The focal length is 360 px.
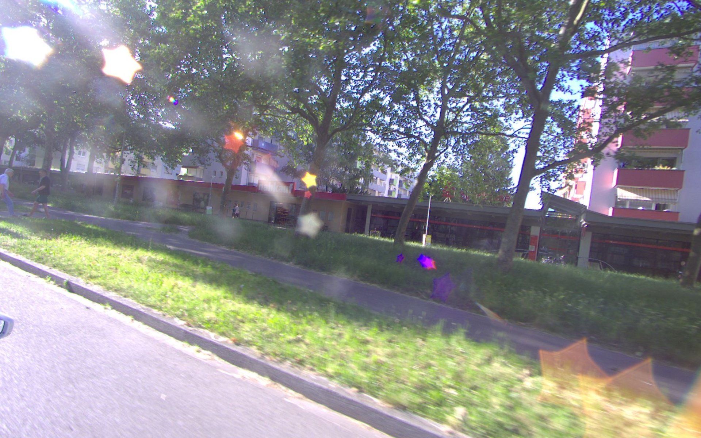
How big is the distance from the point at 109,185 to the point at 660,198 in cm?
6778

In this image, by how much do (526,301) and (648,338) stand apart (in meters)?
1.88

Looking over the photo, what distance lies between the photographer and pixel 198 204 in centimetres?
4659

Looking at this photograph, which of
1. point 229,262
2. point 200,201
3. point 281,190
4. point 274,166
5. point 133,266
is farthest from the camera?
point 274,166

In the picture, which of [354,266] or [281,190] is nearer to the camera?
[354,266]

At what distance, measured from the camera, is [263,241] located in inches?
490

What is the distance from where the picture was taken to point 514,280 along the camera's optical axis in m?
9.01

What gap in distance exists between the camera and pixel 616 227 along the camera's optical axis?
2405 cm

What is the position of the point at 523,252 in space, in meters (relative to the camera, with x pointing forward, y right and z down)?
(27.18, 12.88, 1.75)

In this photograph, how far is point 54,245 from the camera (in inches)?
321

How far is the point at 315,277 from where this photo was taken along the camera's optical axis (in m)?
8.37

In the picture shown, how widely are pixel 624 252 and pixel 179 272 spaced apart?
95.1ft

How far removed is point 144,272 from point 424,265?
752 centimetres

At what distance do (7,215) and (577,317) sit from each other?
17.4m

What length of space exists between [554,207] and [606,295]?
73.2ft

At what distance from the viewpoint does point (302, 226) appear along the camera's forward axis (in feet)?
52.5

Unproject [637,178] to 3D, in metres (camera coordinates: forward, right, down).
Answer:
(25.49, 20.17, -3.41)

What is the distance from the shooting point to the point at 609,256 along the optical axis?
26.6 m

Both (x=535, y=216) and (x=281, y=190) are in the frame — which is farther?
(x=281, y=190)

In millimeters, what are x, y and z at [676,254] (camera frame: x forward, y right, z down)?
(25370, 22850, 1743)

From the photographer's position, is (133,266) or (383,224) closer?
(133,266)

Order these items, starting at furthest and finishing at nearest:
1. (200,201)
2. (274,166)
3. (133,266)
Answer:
(274,166) → (200,201) → (133,266)

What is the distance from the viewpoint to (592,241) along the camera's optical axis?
26.7m
